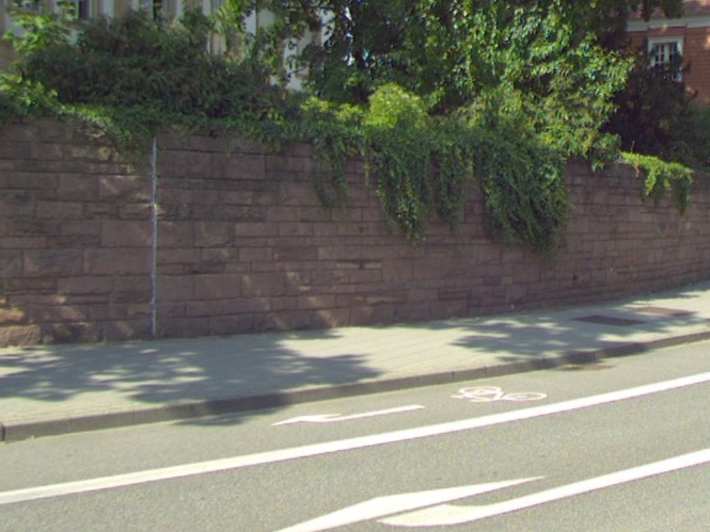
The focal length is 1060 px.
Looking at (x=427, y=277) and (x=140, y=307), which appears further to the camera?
(x=427, y=277)

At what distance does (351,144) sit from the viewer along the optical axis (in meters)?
13.4

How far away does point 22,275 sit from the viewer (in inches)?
444

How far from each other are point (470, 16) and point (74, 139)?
10.9 meters

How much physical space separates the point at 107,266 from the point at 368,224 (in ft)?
11.6

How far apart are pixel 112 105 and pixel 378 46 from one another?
568 inches

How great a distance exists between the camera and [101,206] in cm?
1164

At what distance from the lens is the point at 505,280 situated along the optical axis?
15.7 meters

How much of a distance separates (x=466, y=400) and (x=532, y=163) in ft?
23.1

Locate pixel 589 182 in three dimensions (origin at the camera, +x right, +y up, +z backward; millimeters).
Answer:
(3943, 1339, -17419)

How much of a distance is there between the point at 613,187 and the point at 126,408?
38.6 feet

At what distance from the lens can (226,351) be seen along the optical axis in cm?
1133

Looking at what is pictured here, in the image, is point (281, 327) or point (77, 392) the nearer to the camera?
point (77, 392)

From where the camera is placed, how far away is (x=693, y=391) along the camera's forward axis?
960cm

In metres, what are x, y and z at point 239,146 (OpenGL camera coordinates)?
(-1.33, 1.35, -12.53)

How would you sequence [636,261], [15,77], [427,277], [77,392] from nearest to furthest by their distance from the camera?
[77,392]
[15,77]
[427,277]
[636,261]

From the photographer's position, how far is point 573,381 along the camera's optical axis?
409 inches

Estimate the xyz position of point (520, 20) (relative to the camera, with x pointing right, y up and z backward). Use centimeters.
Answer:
(333, 475, -2095)

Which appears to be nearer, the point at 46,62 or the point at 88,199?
the point at 88,199

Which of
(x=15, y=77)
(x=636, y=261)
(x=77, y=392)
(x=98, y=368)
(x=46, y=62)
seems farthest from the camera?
(x=636, y=261)

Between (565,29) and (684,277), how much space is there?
5687 mm

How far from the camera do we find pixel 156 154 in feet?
39.1

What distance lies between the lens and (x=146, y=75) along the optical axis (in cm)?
1229
